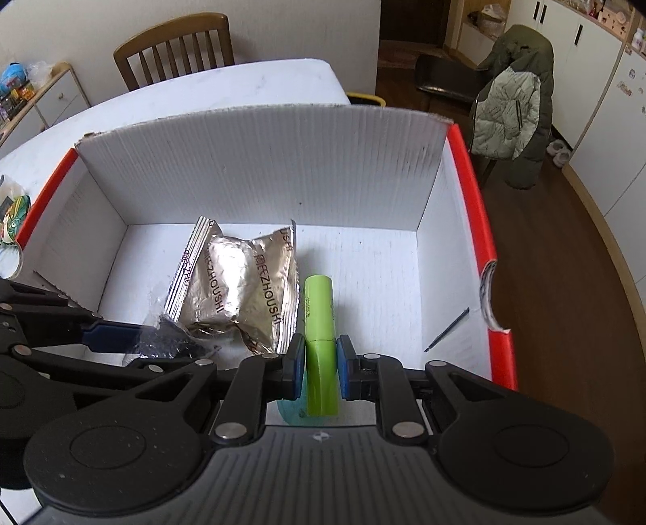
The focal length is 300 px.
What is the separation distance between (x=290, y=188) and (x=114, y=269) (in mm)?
180

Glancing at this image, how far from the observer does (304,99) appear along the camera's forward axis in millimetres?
347

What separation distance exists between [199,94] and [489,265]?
1.488 feet

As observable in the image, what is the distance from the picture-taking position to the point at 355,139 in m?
0.168

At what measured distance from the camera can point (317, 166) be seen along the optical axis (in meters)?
0.190

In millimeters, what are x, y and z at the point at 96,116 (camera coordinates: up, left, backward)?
(289, 423, -399)

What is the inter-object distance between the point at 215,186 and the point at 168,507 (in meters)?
0.213

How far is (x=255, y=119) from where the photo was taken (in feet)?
0.530

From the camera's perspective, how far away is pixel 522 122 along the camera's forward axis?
31.58 inches

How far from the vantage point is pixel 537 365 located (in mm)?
849

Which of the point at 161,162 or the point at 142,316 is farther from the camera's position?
the point at 142,316

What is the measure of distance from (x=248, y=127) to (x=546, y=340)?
1.210 metres

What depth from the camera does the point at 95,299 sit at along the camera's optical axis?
8.28 inches

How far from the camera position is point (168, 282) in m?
0.224

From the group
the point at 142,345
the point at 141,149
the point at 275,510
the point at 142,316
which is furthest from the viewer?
the point at 142,316

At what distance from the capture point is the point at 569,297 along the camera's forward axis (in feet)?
3.155

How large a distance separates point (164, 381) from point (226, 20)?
1.056 meters

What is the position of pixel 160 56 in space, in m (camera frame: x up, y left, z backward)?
(0.782, 0.586, -0.785)

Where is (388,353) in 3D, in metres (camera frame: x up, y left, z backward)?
(-0.055, -0.046, -0.193)

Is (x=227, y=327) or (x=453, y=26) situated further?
(x=453, y=26)

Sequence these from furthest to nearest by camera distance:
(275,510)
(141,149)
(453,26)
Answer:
1. (453,26)
2. (141,149)
3. (275,510)

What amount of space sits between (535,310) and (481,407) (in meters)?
1.208
